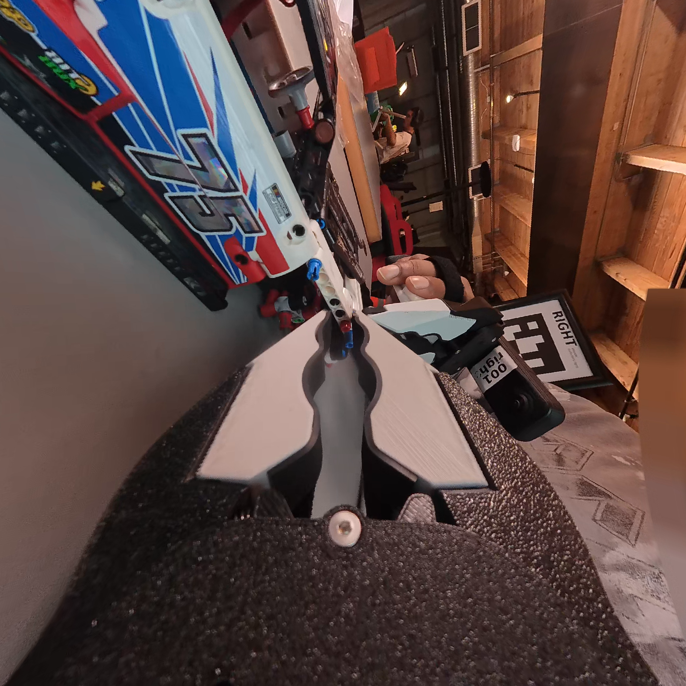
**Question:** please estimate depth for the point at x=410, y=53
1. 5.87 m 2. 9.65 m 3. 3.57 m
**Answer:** 3. 3.57 m

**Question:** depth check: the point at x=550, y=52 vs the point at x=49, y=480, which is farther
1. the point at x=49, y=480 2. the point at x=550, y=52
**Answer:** 2. the point at x=550, y=52

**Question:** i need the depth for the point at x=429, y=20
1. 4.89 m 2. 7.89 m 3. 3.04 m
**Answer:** 1. 4.89 m

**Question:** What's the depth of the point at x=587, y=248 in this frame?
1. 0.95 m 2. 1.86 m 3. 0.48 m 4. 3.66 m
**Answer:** 4. 3.66 m

